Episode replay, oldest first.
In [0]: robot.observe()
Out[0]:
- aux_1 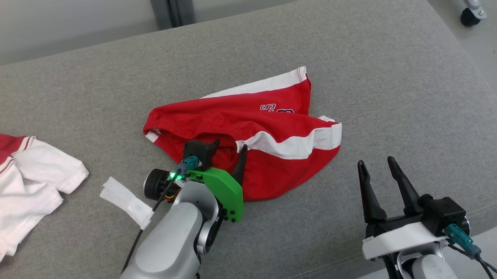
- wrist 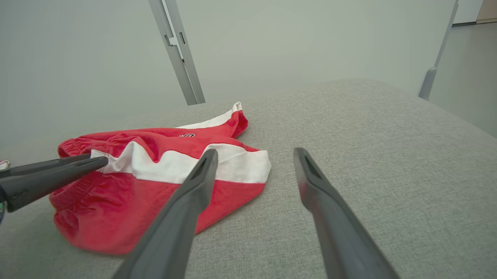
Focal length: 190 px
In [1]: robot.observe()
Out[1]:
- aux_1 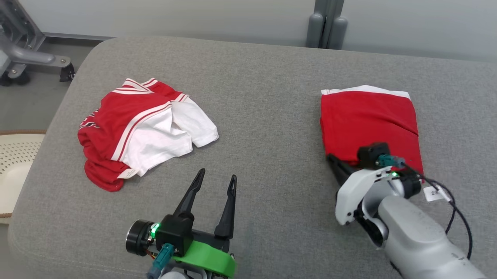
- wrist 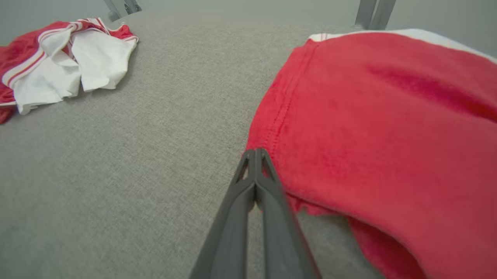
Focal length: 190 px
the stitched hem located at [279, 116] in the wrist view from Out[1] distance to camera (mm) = 115
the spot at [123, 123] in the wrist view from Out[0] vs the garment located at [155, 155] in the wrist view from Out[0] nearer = garment located at [155, 155] in the wrist view from Out[0]
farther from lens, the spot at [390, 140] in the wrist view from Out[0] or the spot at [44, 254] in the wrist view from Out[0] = spot at [390, 140] in the wrist view from Out[0]
